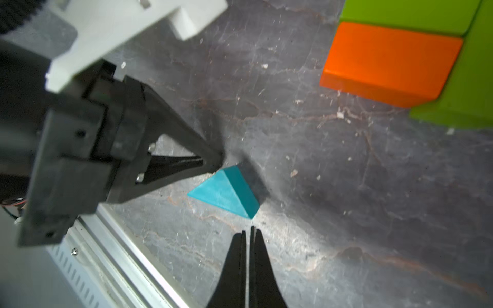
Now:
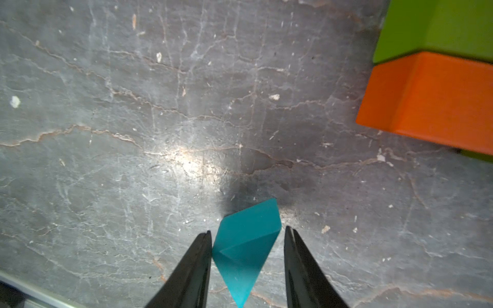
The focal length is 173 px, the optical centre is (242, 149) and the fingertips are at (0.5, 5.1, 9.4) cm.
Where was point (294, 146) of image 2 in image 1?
[274, 100]
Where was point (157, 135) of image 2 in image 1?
[189, 88]
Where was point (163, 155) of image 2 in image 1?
[190, 101]
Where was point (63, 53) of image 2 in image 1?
[154, 38]
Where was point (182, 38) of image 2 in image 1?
[216, 30]
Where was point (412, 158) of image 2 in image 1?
[366, 117]
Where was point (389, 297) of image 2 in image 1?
[351, 258]
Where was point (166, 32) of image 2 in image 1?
[207, 27]
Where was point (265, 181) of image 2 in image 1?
[251, 126]
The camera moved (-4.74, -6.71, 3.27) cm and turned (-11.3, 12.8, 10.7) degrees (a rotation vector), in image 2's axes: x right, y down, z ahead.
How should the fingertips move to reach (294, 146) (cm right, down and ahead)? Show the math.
Same point in image 1: (274, 100)
Lens distortion: small
Without the rotation = (274, 100) rotated by (11.3, -12.8, -10.7) degrees = (222, 59)
Shift in y = 59 - 146 = -87 px
Pixels from centre = 59 - 149 = -90 px
Depth = (focal length * move down - pixels from centre * move ahead) / shift = (173 * (-6.71) - (-90) * 3.27) / (-87) = (-1160.83 - (-294.3)) / (-87) = -866.53 / (-87) = 10.0 cm
Right of the camera = (x - centre x) * depth / focal length = (294 - 242) * 10.0 / 173 = 3.0 cm
Down from the camera = (y - centre y) * depth / focal length = (146 - 149) * 10.0 / 173 = -0.2 cm
From the fingertips = (right, down, depth) - fingertips = (3.0, -0.2, 10.0) - (0.5, 5.1, 9.4) = (2.5, -5.3, 0.6) cm
Between the fingers? no
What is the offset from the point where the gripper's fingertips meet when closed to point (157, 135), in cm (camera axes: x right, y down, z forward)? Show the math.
Same point in image 1: (189, 88)
Lens distortion: small
Without the rotation = (189, 88) rotated by (11.3, -12.8, -10.7) degrees = (118, 54)
Shift in y = 54 - 135 = -81 px
Pixels from centre = 54 - 149 = -95 px
Depth = (focal length * move down - pixels from centre * move ahead) / shift = (173 * (-6.71) - (-95) * 3.27) / (-81) = (-1160.83 - (-310.65)) / (-81) = -850.18 / (-81) = 10.5 cm
Right of the camera = (x - centre x) * depth / focal length = (157 - 242) * 10.5 / 173 = -5.2 cm
Down from the camera = (y - centre y) * depth / focal length = (135 - 149) * 10.5 / 173 = -0.8 cm
From the fingertips = (right, down, depth) - fingertips = (-5.2, -0.8, 10.5) - (0.5, 5.1, 9.4) = (-5.7, -5.9, 1.1) cm
Between the fingers? no
